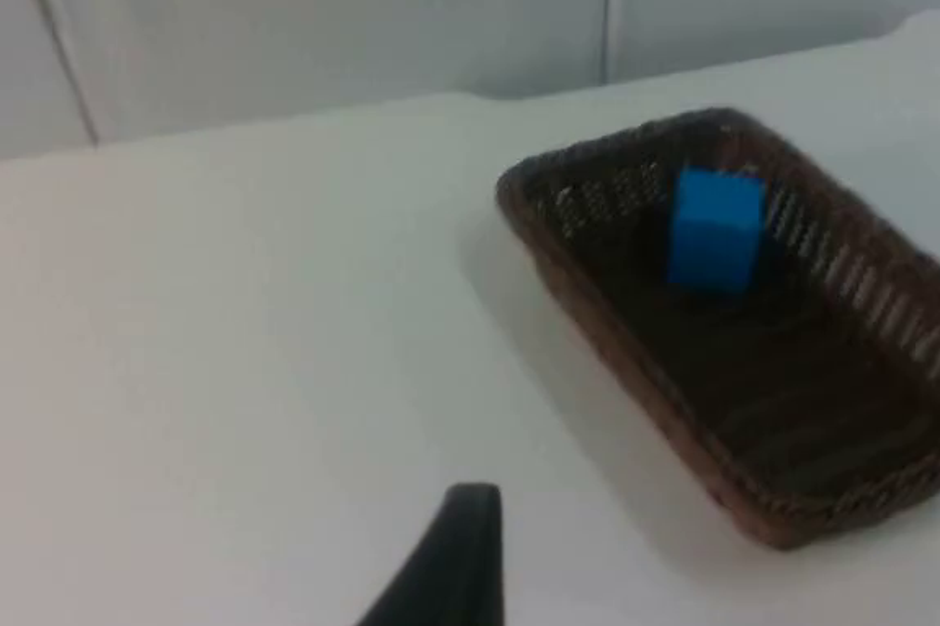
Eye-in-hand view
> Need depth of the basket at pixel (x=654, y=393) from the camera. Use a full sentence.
The basket at pixel (x=654, y=393) lies at roughly 19.2 inches from the camera.
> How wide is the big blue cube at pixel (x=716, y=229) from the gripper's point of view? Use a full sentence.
The real-world width of the big blue cube at pixel (x=716, y=229) is close to 2.1 inches.
